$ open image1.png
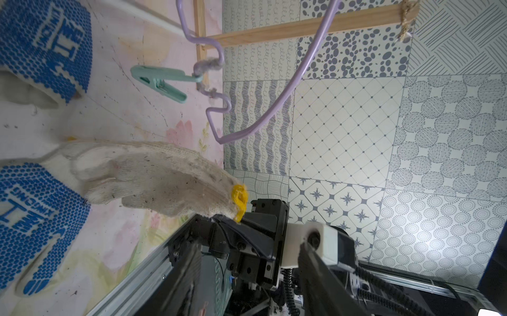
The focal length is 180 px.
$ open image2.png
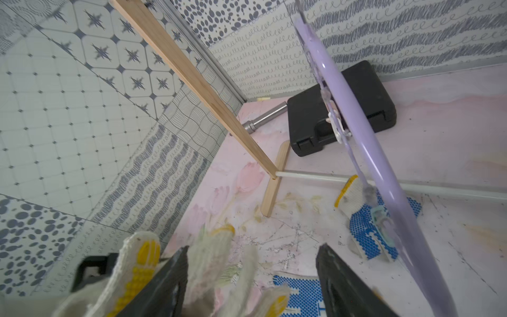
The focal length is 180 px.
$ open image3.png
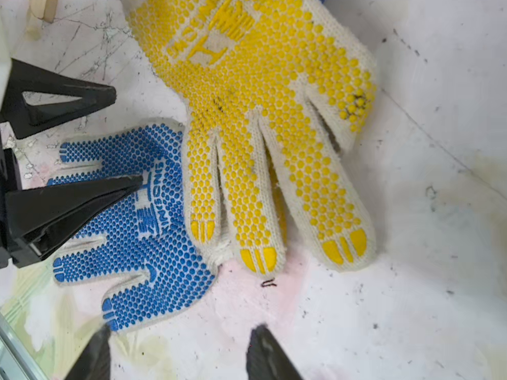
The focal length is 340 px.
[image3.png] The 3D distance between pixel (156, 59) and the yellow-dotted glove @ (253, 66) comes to 0.055 metres.
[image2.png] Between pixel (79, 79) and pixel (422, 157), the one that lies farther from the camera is pixel (79, 79).
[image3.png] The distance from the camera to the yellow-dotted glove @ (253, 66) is 0.181 metres.
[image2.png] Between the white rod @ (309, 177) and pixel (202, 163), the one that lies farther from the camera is pixel (202, 163).
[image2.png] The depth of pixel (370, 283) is 0.294 metres.
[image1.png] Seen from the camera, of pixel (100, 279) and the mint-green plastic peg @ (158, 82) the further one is pixel (100, 279).
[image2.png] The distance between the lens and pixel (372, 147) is 0.115 metres.
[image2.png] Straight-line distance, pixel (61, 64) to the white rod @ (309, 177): 0.708 metres.
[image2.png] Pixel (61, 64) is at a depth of 0.468 metres.
